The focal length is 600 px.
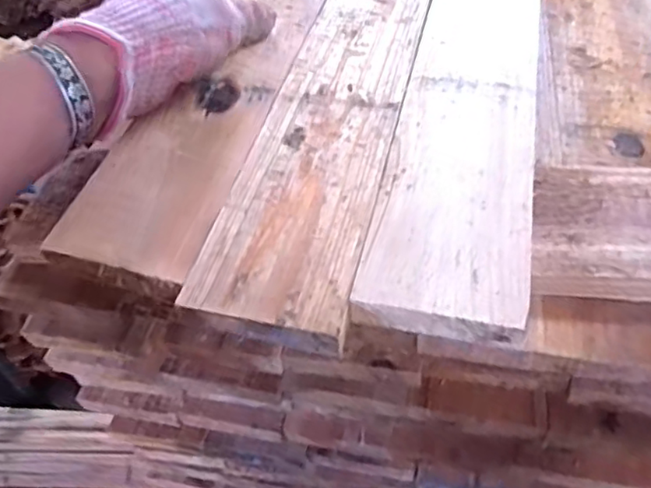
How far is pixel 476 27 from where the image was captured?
374 millimetres

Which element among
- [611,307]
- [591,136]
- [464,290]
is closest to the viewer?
[464,290]

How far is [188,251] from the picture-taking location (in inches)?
10.93

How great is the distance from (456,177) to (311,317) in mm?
103

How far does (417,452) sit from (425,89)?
0.22 meters

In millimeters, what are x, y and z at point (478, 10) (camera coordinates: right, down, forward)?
(103, -158, 387)

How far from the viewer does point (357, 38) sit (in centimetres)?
37.5

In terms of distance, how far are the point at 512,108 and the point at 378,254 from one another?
123mm

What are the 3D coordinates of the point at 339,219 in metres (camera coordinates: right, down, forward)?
(0.006, -0.013, 0.281)

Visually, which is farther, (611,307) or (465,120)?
(465,120)

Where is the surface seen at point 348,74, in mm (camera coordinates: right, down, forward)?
(14, -102, 350)

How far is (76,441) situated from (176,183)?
134.3 centimetres

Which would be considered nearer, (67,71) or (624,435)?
(67,71)

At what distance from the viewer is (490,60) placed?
35.1cm

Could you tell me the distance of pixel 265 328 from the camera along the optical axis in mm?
254

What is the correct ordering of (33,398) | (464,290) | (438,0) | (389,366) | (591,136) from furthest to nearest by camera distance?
(33,398)
(438,0)
(591,136)
(389,366)
(464,290)

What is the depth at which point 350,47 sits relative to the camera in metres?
0.37

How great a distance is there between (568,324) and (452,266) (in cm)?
6.4

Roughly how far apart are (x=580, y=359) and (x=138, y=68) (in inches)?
9.73

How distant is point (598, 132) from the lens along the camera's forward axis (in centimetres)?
35.4

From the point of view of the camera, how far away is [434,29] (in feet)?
1.23

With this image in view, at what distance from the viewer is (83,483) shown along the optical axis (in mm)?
1429

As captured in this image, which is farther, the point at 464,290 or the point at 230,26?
the point at 230,26
